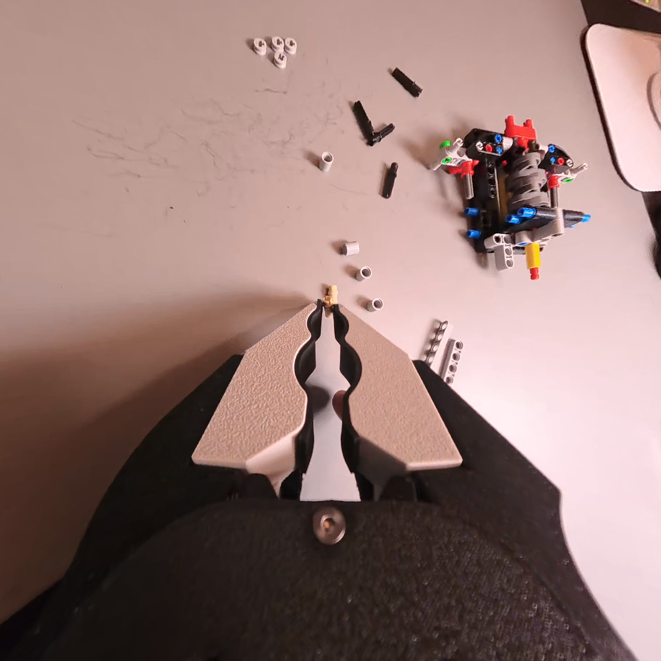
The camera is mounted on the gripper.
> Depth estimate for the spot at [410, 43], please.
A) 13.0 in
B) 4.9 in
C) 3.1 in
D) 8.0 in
D) 8.0 in
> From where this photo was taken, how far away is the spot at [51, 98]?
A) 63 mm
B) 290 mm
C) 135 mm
C) 135 mm
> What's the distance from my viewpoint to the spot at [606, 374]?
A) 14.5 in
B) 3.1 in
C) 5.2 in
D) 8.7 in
D) 8.7 in
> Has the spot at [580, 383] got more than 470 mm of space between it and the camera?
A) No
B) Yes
A) No
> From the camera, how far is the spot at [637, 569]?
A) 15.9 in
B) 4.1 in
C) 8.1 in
C) 8.1 in
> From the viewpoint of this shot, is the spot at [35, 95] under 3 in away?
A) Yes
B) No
B) No
